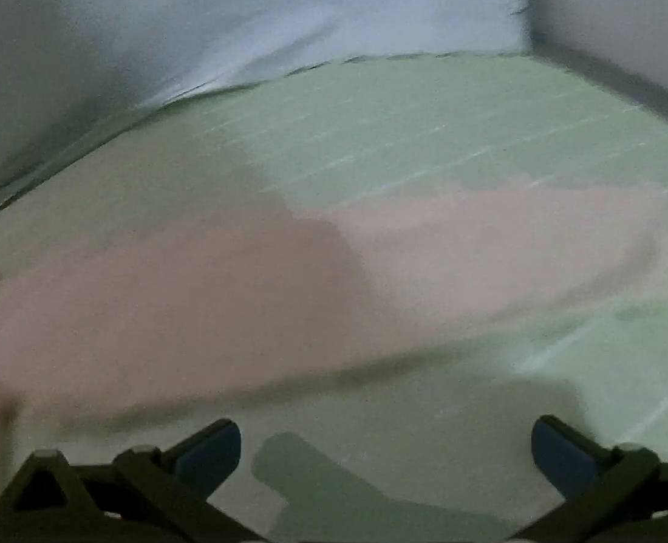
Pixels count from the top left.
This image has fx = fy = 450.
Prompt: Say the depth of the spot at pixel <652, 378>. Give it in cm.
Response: around 11.2 centimetres

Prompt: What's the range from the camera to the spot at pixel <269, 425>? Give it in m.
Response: around 0.132 metres

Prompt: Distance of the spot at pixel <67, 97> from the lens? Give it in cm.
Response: around 38.4 centimetres

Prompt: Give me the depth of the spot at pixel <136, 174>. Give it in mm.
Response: around 278 millimetres

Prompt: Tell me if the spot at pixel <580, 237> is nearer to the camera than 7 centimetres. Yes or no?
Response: no

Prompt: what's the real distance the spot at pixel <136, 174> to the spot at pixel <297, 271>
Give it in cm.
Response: around 16.9 centimetres

